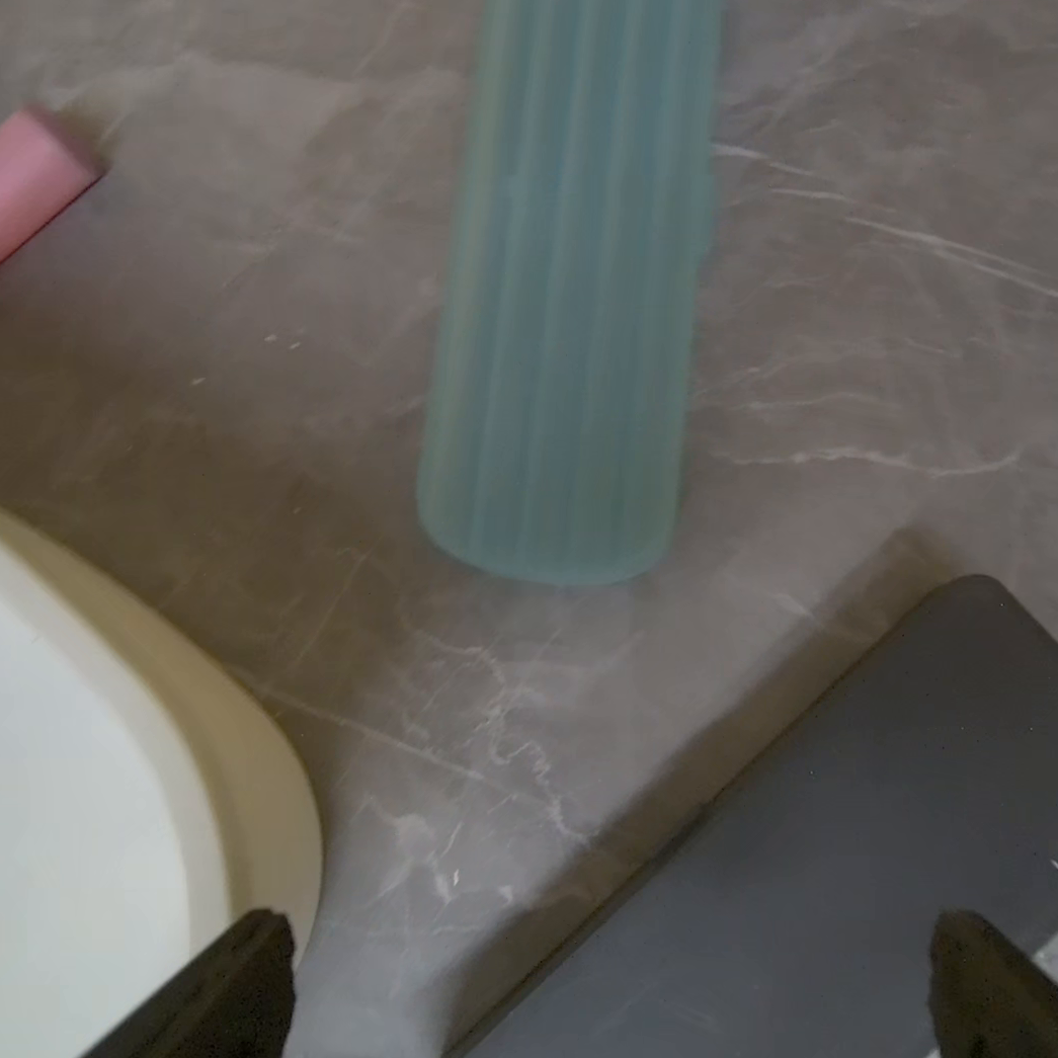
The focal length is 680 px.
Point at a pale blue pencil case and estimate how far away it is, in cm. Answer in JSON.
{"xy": [548, 477], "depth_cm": 21.1}
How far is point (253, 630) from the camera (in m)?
0.217
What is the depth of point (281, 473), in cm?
22.4
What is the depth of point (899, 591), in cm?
19.5
